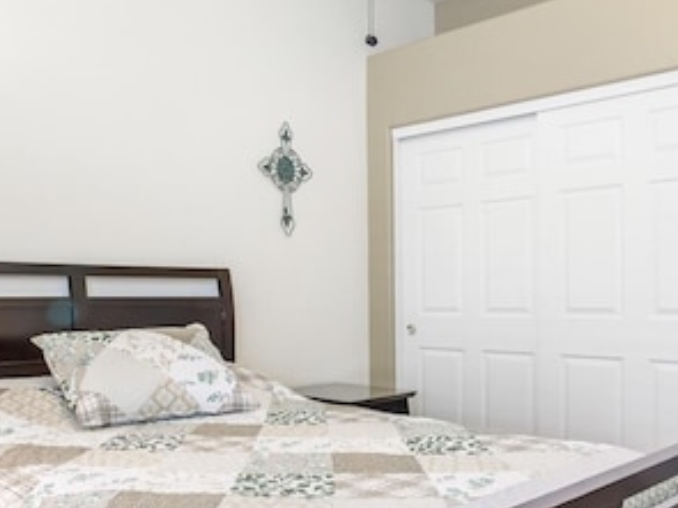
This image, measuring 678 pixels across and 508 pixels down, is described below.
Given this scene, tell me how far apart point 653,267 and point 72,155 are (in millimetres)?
2505

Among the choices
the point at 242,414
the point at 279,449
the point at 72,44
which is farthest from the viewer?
the point at 72,44

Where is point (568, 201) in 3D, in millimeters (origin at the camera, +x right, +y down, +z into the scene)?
(1054, -235, 3633)

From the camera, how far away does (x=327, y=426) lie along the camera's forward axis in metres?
2.30

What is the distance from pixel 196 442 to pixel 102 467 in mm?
362

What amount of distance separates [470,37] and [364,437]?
8.16 ft

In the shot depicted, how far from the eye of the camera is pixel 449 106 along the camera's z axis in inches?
157

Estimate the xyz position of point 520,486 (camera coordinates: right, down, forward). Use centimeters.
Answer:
(39, 51, 164)

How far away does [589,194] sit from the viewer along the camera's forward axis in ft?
11.7

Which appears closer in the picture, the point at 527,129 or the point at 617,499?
the point at 617,499

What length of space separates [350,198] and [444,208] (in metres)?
0.53

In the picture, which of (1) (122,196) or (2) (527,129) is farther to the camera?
(2) (527,129)

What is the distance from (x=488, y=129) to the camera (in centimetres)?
394

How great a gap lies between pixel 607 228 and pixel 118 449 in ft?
8.07

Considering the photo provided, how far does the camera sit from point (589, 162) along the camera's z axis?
3.57 meters

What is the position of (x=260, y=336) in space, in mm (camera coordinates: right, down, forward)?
(-404, 425, 3737)

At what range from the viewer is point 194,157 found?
345 centimetres

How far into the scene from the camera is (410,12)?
474 cm

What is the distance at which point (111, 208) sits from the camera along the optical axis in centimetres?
311

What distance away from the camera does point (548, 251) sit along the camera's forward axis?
3.69 metres

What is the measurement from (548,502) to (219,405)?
1436mm

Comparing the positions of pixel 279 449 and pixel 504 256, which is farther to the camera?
pixel 504 256

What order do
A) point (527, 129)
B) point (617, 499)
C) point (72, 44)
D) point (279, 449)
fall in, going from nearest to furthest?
1. point (617, 499)
2. point (279, 449)
3. point (72, 44)
4. point (527, 129)
